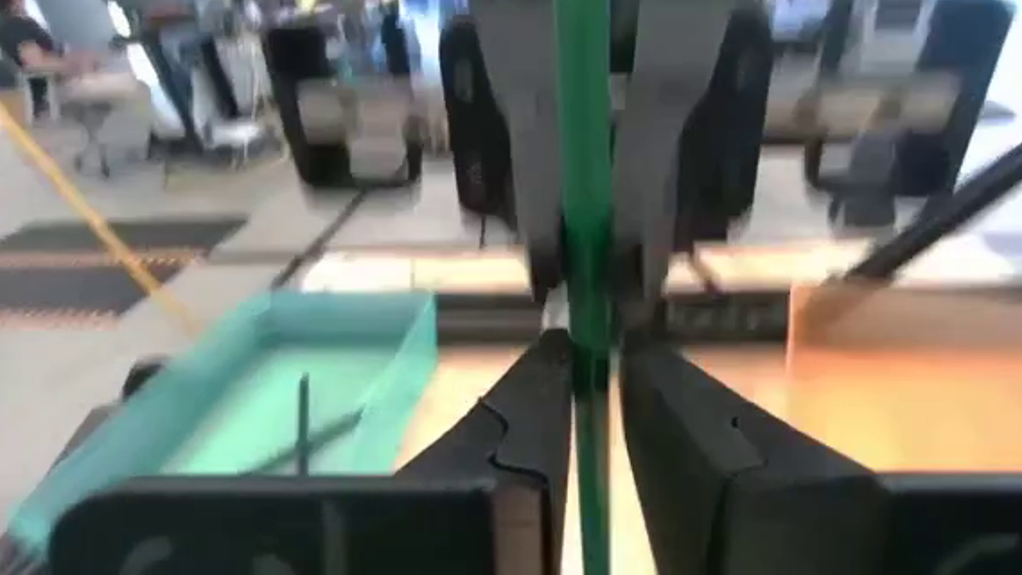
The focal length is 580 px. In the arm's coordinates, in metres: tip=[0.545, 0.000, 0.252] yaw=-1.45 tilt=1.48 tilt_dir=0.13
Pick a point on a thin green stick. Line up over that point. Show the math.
Thin green stick: at (582, 142)
Going straight down, the gripper lands at: (598, 358)
Gap right in the picture ≈ 0.000 m
Gap up in the picture ≈ -0.006 m, after correcting for the viewing angle (in raw pixels, the point is above the landing spot)
Picture right, in the arm's axes = (cos(yaw), sin(yaw)) = (cos(-1.45), sin(-1.45)) = (0.121, -0.993)
Picture up, in the arm's axes = (-sin(yaw), cos(yaw)) = (0.993, 0.121)
Move = gap right · picture right + gap up · picture up = 0.000 · (0.121, -0.993) + (-0.006) · (0.993, 0.121) = (-0.006, -0.001) m
New position = tip + move = (0.545, 0.000) + (-0.006, -0.001) = (0.539, -0.001) m
Length of the move = √((-0.006)² + (-0.001)²) = 0.006 m
Lined up before moving (within 0.02 m)? 0.006 < 0.02, so yes
